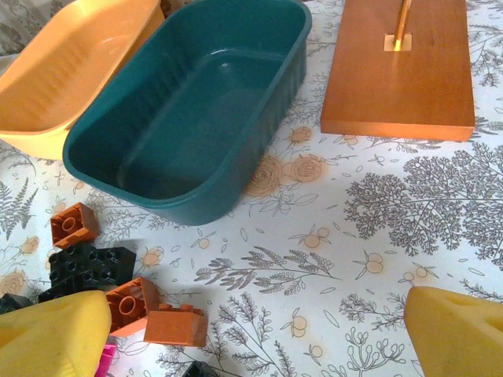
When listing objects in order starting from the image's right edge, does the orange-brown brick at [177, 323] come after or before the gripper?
after
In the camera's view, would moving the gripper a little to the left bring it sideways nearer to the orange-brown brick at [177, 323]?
yes
